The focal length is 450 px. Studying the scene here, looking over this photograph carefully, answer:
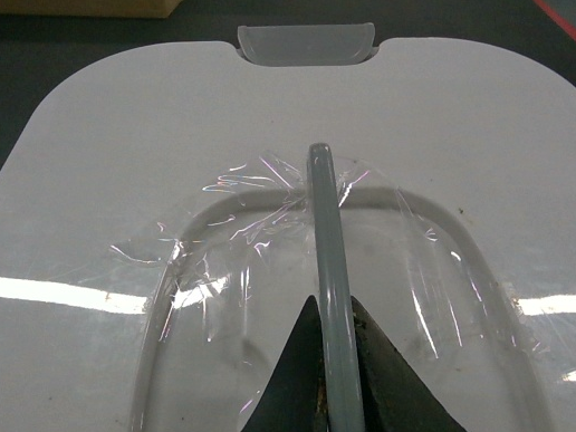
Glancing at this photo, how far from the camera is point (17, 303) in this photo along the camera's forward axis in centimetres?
12.6

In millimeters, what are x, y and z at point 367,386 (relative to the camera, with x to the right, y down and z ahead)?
(12, 27, 70)

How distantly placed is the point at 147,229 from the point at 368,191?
7.3cm

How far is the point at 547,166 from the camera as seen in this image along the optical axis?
0.529 ft

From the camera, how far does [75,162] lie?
16.4 centimetres

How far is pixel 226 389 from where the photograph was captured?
0.111 meters

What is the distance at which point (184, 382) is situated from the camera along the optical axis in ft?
0.370

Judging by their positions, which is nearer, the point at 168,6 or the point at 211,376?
the point at 211,376

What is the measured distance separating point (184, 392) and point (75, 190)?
0.083 meters

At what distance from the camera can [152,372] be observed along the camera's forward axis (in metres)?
0.114

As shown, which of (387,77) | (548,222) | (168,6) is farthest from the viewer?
(168,6)

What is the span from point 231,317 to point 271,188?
4.8 centimetres

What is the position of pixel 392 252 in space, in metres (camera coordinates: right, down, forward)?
(0.031, 0.011, 0.135)

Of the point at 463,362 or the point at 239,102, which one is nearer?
the point at 463,362

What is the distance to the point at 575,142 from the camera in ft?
0.559

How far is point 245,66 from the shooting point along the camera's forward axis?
0.662 feet

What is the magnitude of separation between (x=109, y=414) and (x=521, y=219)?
0.132 metres

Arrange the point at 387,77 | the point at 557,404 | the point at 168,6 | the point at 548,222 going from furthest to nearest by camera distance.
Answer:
the point at 168,6
the point at 387,77
the point at 548,222
the point at 557,404

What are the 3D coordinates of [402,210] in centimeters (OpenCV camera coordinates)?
(3.7, -0.2, 14.6)

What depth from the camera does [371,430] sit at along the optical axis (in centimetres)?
6.7

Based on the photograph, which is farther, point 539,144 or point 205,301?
point 539,144

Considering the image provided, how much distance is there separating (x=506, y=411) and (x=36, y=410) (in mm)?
112
